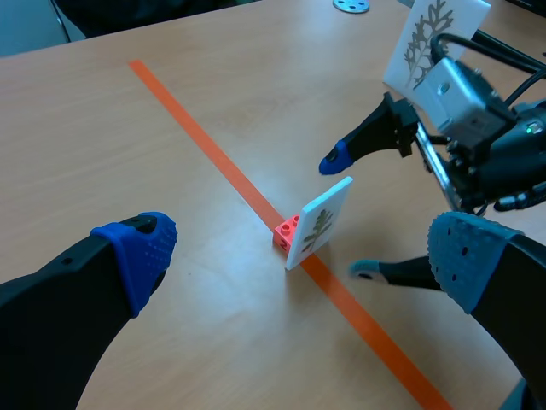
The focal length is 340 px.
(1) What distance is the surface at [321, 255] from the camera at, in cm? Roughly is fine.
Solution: Roughly 33 centimeters from the viewpoint.
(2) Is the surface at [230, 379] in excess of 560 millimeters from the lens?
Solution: no
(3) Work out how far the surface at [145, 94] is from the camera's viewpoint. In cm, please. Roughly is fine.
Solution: The depth is 44 centimeters.
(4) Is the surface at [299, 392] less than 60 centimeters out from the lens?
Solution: yes
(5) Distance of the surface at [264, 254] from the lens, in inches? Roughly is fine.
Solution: Somewhere near 13 inches.
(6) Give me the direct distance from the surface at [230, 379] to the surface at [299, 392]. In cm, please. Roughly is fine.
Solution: Somewhere around 5 centimeters.
